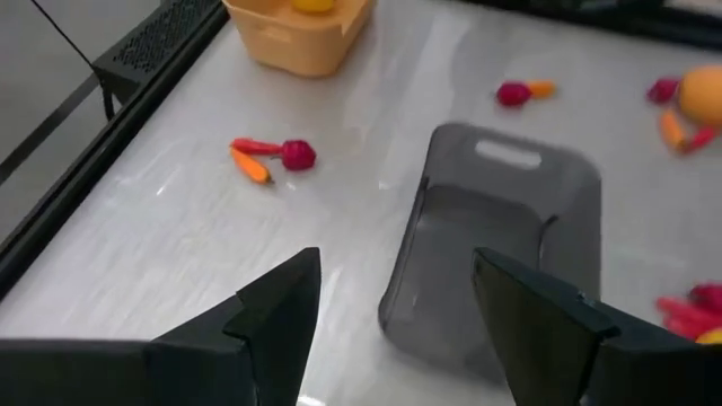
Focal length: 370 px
**The yellow fruit at x=701, y=86 sits toward which compass direction, east or west, if this photo was taken with the camera level and looking south?**
west

**Moving sideways at a steady speed, the grey basket at x=517, y=208 would exit the picture slowest by heading which way, right or left?**
left

**Taking error as where the robot ended minus where it should be, in image x increasing rightward: if it should be at the red berry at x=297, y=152 but ended at the yellow fruit at x=701, y=86, is the error positive or negative?**
positive

**Ranked by vertical place in the image, with rank 1 nearest the top edge, which of the yellow fruit at x=701, y=86 or the red berry has the lower-numbered rank?**
the yellow fruit

